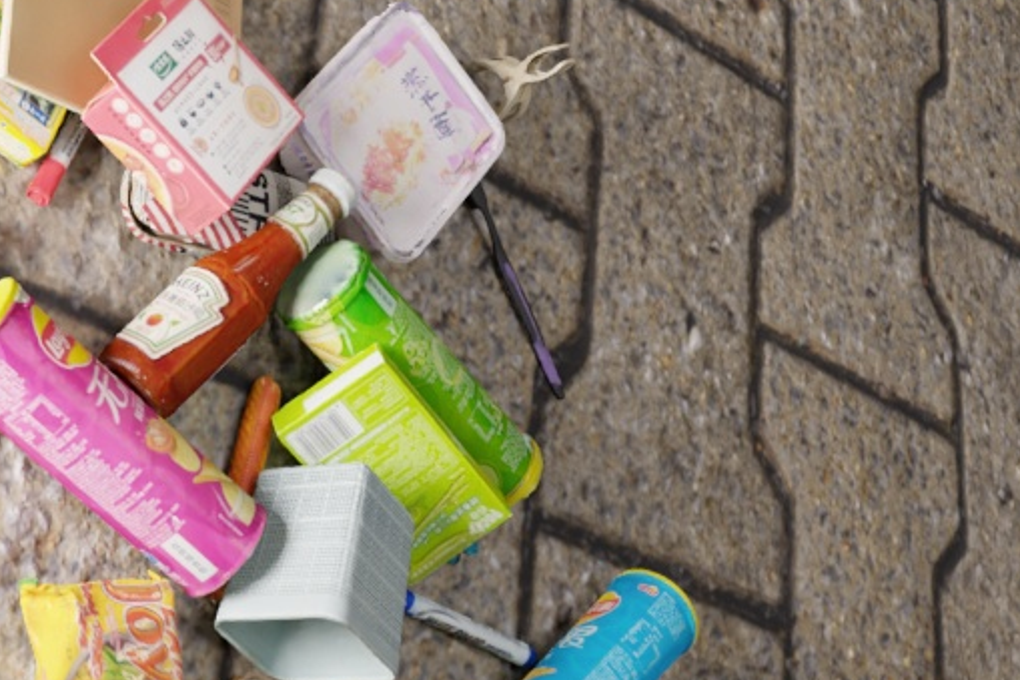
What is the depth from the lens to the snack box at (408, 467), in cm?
118.7
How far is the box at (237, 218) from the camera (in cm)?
119.6
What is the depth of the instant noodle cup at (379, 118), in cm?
129.6
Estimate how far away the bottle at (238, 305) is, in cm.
114.4
